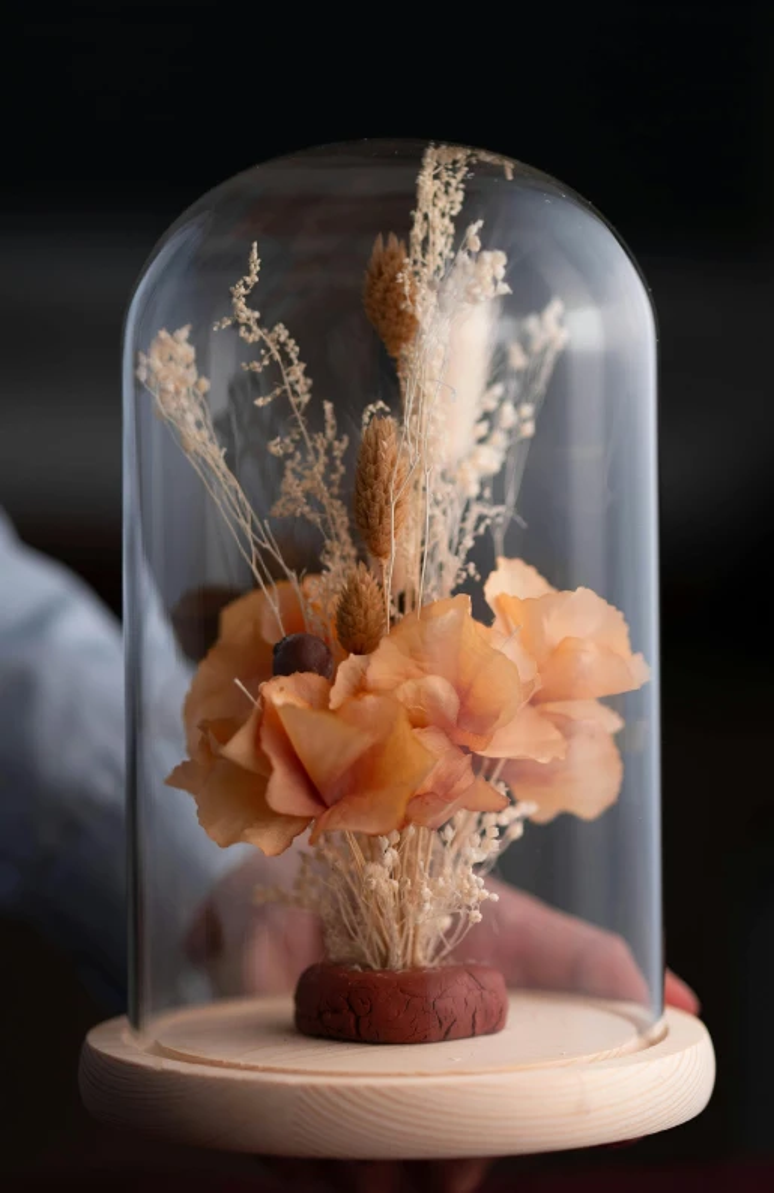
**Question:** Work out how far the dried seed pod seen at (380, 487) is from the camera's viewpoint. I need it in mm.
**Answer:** around 493mm

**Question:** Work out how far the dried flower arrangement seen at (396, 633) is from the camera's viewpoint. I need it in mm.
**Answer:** around 481mm

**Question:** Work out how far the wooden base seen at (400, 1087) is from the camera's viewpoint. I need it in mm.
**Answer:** around 452mm

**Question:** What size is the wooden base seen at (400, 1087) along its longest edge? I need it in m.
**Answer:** around 0.124m

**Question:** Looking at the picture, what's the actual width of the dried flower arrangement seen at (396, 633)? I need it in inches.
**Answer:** around 3.4in

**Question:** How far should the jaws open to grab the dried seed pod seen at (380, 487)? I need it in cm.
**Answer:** around 1.1cm

